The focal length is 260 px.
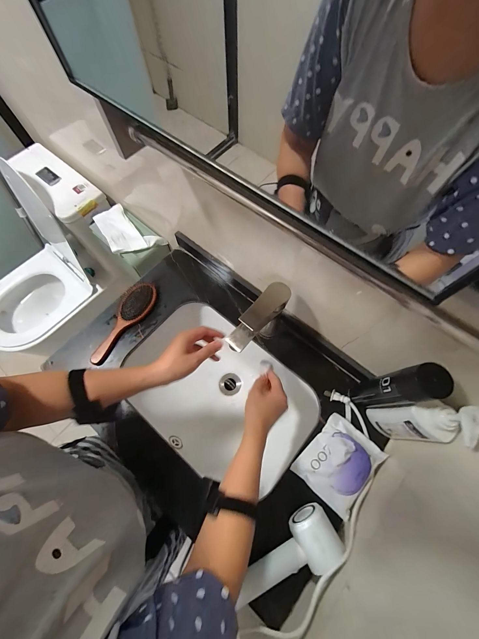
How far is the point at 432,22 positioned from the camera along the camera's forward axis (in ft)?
1.12

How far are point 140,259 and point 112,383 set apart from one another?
0.50 m

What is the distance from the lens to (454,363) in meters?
0.41

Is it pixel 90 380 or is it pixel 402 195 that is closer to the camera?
pixel 90 380

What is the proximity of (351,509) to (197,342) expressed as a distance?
0.43m

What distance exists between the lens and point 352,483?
0.48m

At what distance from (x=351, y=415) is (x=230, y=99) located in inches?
77.07

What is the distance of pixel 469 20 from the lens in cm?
32.4

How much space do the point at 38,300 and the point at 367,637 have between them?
1503 mm

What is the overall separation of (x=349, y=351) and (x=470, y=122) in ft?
1.33

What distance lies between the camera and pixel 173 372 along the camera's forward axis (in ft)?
1.37

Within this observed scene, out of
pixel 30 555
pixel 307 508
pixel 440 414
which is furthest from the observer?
pixel 307 508

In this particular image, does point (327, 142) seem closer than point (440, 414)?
No

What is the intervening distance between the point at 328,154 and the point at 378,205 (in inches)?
5.86

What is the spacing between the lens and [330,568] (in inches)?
16.00

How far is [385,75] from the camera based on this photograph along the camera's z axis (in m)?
0.40

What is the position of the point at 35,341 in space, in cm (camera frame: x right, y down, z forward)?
(-86.2, 9.2, 107.9)

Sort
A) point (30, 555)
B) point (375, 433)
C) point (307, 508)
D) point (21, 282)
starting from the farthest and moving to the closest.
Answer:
point (21, 282) > point (375, 433) > point (307, 508) > point (30, 555)

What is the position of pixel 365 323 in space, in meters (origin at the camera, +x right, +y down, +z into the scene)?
(0.258, 0.009, 0.523)

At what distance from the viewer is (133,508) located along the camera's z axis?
1.208 ft

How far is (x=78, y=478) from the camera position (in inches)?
13.84

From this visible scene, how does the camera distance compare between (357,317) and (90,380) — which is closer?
(90,380)

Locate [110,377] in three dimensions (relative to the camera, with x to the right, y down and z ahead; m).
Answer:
(-0.204, 0.092, 0.403)
